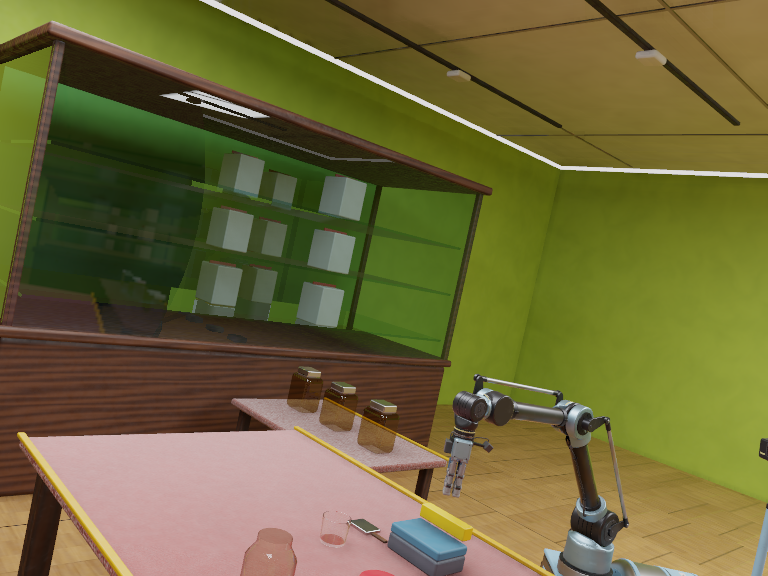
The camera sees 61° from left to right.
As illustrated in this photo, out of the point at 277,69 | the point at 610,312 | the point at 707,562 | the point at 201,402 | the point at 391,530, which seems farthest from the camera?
the point at 610,312

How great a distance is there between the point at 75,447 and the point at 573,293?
7.41 metres

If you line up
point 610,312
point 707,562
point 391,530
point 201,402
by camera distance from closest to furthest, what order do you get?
point 391,530
point 201,402
point 707,562
point 610,312

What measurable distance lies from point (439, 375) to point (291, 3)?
323.8 centimetres

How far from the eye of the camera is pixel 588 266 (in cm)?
856.0

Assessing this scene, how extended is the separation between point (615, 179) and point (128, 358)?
6.78 metres

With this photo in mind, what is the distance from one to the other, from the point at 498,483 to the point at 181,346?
2.98 meters

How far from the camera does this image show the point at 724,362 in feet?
23.62

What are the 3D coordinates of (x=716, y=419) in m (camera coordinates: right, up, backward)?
(3.693, -1.460, -7.186)

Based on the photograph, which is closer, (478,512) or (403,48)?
(478,512)

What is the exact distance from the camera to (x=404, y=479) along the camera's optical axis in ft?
16.47

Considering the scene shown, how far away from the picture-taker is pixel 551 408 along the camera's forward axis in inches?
84.55

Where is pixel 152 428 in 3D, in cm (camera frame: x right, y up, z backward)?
(-137.8, -83.6, -385.2)

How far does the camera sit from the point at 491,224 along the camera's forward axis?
8269 millimetres

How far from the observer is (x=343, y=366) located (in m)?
4.76

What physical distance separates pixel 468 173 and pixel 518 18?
3.39 meters

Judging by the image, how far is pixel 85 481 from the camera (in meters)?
1.95

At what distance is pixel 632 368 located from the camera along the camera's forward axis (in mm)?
7952

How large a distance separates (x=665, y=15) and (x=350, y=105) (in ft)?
10.72

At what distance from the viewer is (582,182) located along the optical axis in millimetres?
8785

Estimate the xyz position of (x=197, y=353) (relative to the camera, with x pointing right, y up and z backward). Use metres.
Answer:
(-1.143, -0.401, -3.966)

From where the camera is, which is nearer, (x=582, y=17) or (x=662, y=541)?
(x=582, y=17)

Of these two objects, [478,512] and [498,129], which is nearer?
[478,512]
